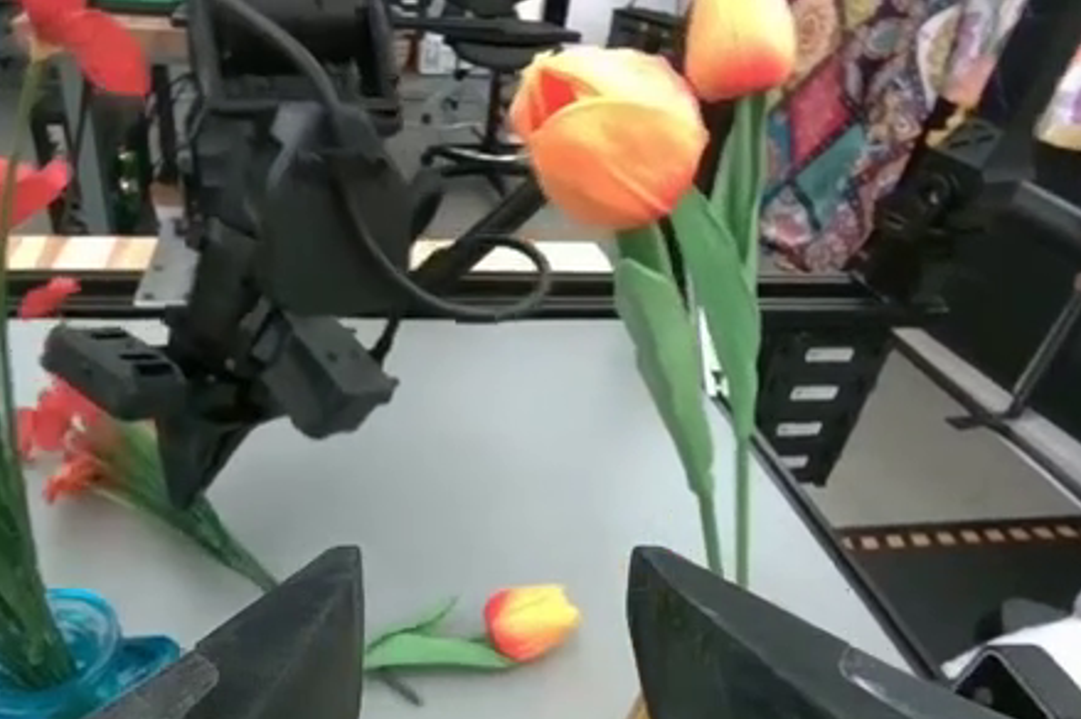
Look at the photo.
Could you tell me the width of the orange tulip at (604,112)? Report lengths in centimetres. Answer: Close to 3.5 cm.
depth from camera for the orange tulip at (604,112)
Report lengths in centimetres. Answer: It's about 15.1 cm away.
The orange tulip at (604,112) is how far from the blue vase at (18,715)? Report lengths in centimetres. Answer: Approximately 22.1 cm.
